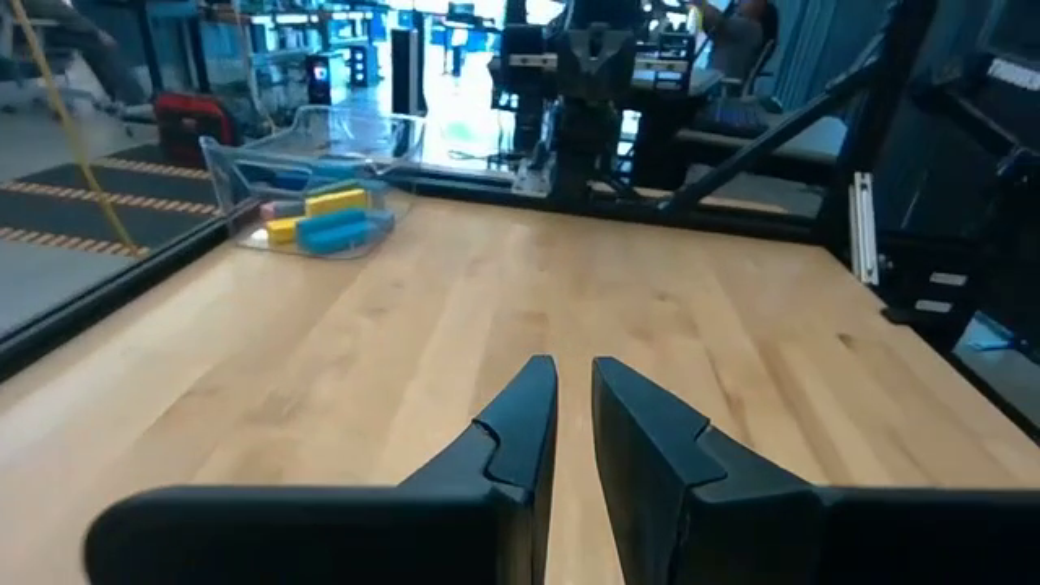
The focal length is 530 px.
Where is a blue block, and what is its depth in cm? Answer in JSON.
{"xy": [342, 238], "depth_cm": 55.4}
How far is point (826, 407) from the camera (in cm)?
40.3
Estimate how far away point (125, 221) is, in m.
2.538
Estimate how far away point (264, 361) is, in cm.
38.2
